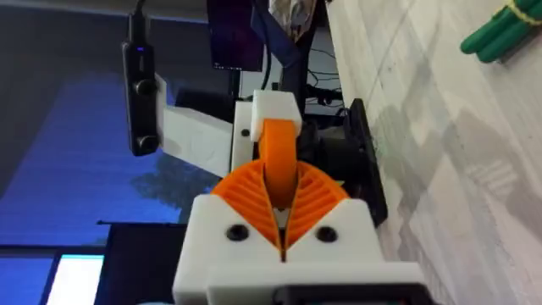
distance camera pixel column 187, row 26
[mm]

3131 mm

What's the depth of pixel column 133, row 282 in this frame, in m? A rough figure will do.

1.59 m

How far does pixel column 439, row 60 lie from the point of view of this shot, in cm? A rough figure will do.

30 cm

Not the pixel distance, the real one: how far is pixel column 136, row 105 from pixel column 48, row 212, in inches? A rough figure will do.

102 in

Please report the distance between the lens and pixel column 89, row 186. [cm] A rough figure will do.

245 cm

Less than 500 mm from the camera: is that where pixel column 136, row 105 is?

yes

